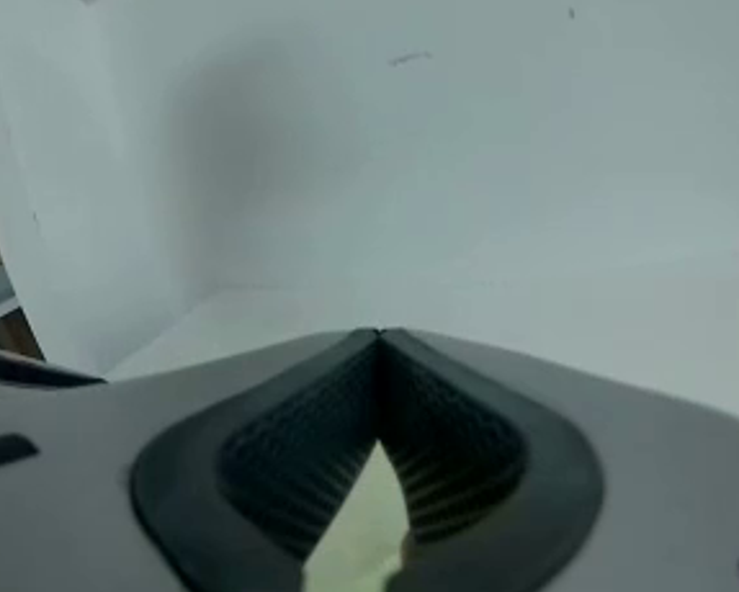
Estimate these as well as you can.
* **pixel (475, 320)/pixel (130, 284) farther from lens:** pixel (130, 284)
* **pixel (351, 207) depth value:** 0.488 metres
* **pixel (14, 91)-pixel (153, 209) closer to camera:** pixel (14, 91)
* **closest between pixel (493, 472) and pixel (27, 317):** pixel (493, 472)
* **est. distance pixel (493, 472) to pixel (130, 284):** 0.765 metres
